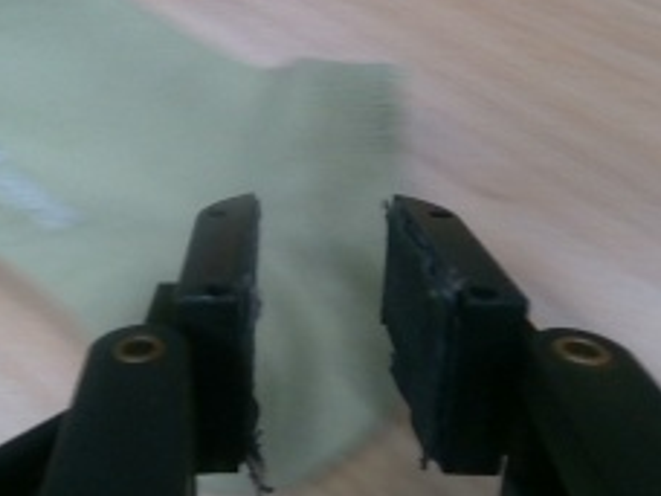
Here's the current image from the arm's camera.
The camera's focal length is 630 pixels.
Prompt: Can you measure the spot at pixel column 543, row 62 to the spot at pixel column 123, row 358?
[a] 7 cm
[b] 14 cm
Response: b

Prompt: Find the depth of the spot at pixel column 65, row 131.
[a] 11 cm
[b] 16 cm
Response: b

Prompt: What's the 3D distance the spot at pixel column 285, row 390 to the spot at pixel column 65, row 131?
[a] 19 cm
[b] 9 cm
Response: b

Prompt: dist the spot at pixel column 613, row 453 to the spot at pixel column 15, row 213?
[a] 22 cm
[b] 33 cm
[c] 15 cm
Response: c

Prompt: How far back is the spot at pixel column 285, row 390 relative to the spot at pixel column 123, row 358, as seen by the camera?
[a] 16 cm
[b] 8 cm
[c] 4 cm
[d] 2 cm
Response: b

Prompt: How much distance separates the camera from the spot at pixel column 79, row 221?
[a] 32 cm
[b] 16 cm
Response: b

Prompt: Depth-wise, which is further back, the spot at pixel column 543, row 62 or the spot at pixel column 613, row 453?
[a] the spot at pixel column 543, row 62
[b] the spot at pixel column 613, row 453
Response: a

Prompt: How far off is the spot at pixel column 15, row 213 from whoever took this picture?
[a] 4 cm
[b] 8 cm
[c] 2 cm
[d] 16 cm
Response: d

